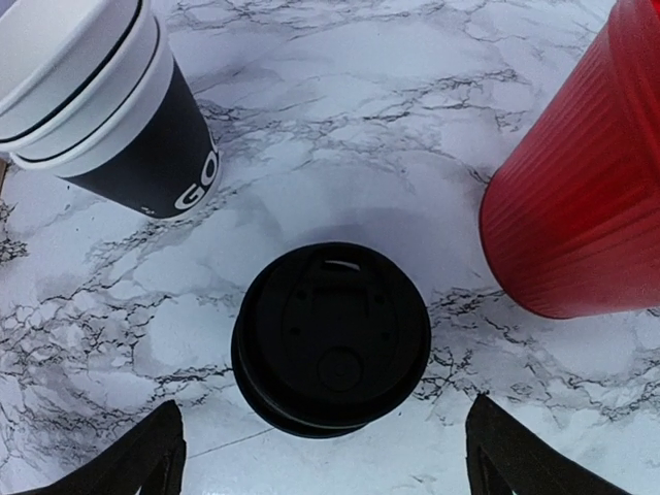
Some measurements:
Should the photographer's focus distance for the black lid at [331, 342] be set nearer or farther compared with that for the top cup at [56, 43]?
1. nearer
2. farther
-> 2
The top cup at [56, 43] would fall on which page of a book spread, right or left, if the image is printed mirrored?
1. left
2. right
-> 2
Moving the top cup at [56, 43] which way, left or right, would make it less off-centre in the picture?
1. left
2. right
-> 2
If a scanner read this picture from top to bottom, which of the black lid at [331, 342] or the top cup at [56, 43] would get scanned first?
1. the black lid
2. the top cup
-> 2
